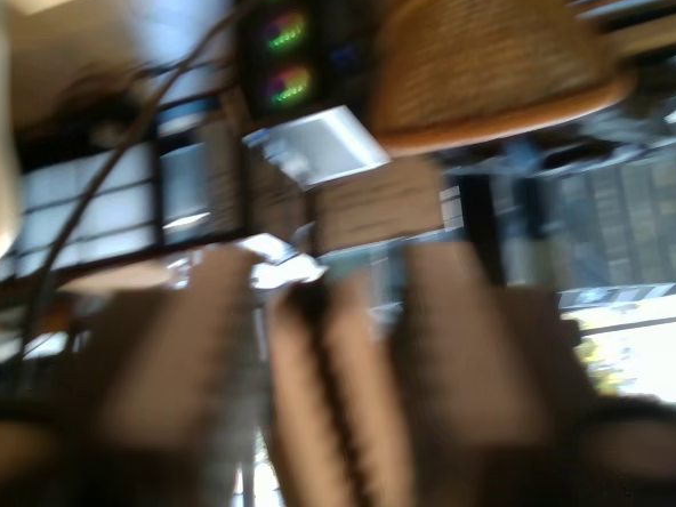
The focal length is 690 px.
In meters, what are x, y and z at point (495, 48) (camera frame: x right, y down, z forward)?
(0.298, -0.389, 1.335)

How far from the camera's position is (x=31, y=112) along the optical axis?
7.965ft

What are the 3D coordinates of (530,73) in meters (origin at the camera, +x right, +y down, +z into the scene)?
(0.354, -0.330, 1.290)

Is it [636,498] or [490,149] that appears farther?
[490,149]

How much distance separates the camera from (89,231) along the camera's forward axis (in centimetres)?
254.0

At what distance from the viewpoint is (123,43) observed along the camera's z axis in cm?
210.8

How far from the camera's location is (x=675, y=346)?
3008mm

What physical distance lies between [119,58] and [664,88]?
155.5cm

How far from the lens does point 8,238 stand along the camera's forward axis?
480 mm

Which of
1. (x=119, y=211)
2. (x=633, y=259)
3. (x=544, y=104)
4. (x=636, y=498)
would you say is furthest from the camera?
(x=633, y=259)

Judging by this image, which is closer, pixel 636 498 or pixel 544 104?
pixel 636 498

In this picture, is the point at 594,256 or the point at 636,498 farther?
the point at 594,256

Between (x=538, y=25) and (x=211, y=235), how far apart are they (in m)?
0.854

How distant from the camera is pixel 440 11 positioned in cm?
142.3

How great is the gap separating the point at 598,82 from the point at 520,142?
1.765ft

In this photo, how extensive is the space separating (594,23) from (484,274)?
85.5 cm

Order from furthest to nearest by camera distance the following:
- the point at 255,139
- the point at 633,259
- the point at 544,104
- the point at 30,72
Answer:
the point at 633,259 → the point at 30,72 → the point at 255,139 → the point at 544,104

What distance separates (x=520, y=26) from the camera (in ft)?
4.452

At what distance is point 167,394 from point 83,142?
2744mm

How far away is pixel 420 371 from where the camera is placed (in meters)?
0.095

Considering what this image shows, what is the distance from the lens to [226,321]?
0.318 ft

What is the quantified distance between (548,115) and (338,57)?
2.273 feet

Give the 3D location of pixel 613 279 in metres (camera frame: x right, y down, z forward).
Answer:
(1.160, 0.108, 2.938)
